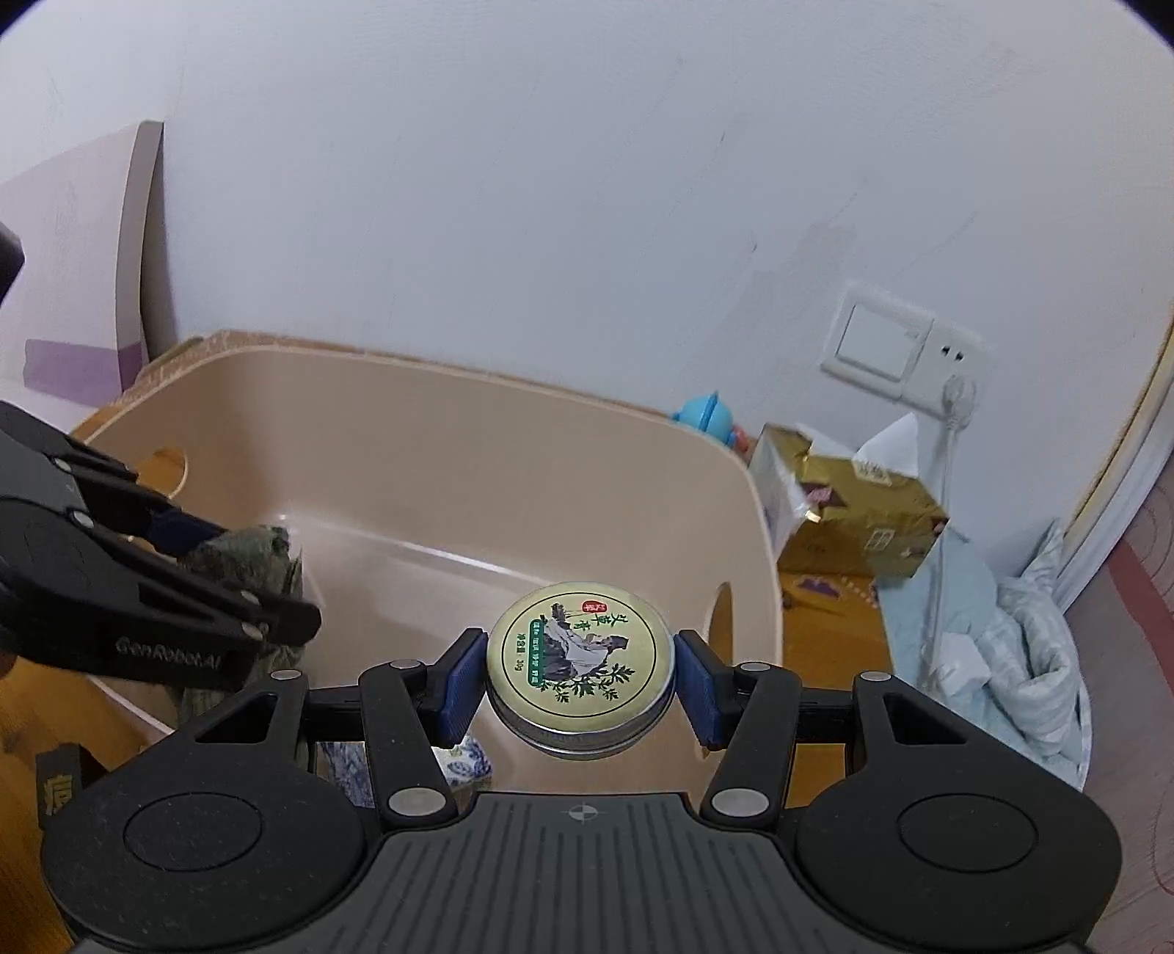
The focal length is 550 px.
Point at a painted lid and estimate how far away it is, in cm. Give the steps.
Position in the image: (580, 657)
Opposite edges: (487, 665), (673, 675)
Size in pixels = sqrt((673 - 487)^2 + (675 - 665)^2) = 186 px
Real size: about 4.5 cm
Distance = focal length * real size / size in pixels = 550 * 4.5 / 186 = 13.3 cm
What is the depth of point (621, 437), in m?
0.258
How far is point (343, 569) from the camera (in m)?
0.298
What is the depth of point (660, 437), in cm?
25.4
